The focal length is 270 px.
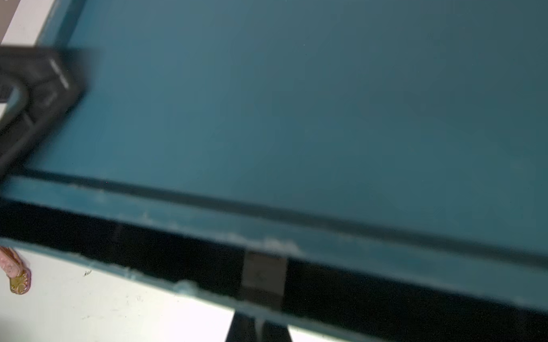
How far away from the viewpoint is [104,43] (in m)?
0.08

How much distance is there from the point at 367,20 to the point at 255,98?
0.03m

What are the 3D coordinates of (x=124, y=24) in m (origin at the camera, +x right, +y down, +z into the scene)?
(-0.048, -0.044, 0.082)

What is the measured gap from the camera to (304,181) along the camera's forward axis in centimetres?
6.4

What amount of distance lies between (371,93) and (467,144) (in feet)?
0.07

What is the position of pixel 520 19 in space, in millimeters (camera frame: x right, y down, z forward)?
(53, -31, 61)

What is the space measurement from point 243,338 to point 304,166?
48 millimetres

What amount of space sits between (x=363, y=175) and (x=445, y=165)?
0.02 meters

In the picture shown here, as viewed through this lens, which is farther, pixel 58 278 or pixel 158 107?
pixel 58 278

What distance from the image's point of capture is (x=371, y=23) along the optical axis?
0.07 meters

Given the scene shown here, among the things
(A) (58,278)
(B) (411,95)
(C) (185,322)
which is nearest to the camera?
(B) (411,95)

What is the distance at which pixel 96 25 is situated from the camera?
0.08 metres

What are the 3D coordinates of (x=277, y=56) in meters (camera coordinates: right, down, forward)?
(0.001, -0.028, 0.070)

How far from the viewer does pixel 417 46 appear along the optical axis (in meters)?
0.06

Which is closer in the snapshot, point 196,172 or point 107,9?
point 196,172

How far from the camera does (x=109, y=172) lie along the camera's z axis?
6.7 centimetres

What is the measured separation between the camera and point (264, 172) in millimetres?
65

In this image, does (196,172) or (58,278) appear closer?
(196,172)

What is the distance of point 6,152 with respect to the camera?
66mm

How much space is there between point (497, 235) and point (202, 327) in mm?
277

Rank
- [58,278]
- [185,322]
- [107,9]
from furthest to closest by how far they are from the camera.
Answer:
[58,278] → [185,322] → [107,9]

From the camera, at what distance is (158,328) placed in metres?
0.27
